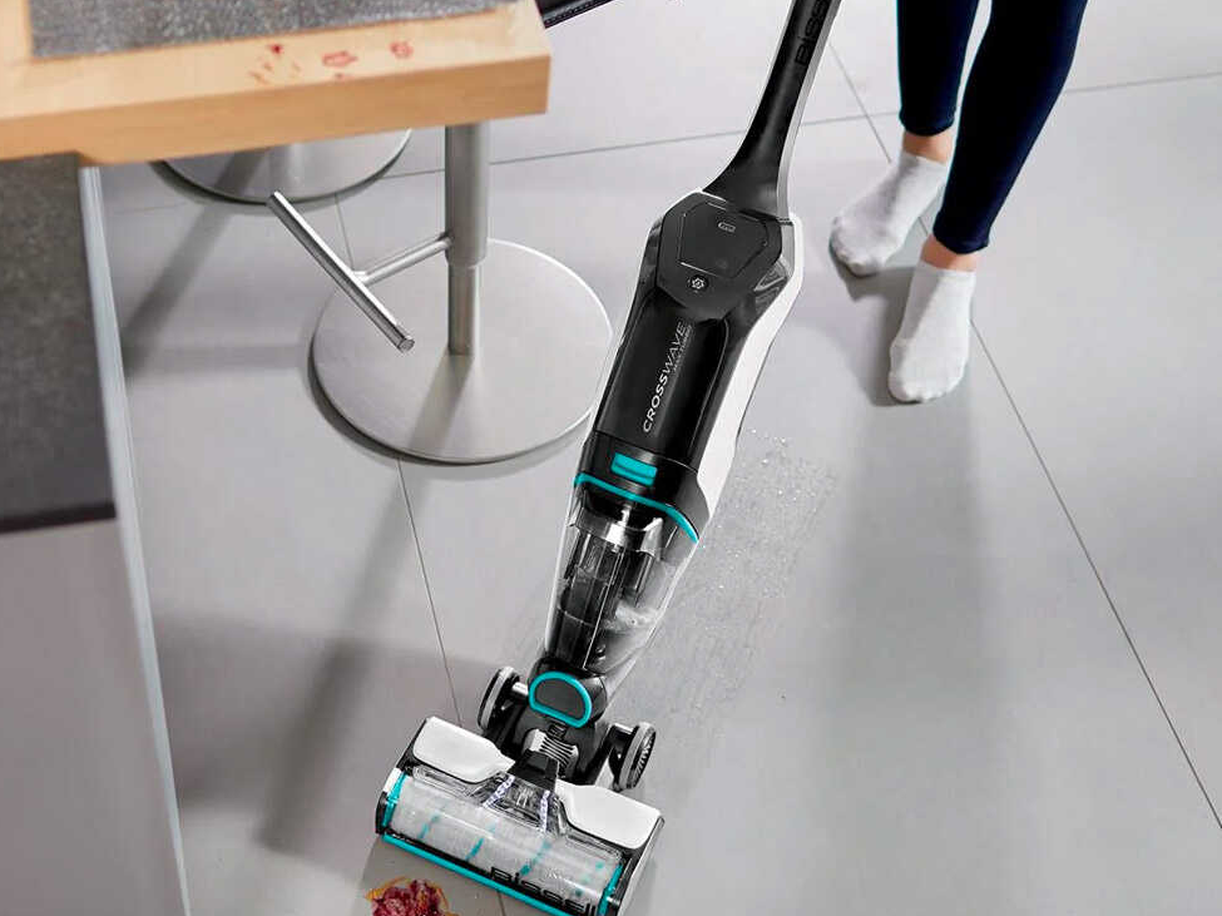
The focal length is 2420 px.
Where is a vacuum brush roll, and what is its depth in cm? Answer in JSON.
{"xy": [511, 827], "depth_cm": 239.7}
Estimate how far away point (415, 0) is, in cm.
206.2
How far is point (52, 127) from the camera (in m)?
1.994
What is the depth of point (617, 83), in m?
3.255
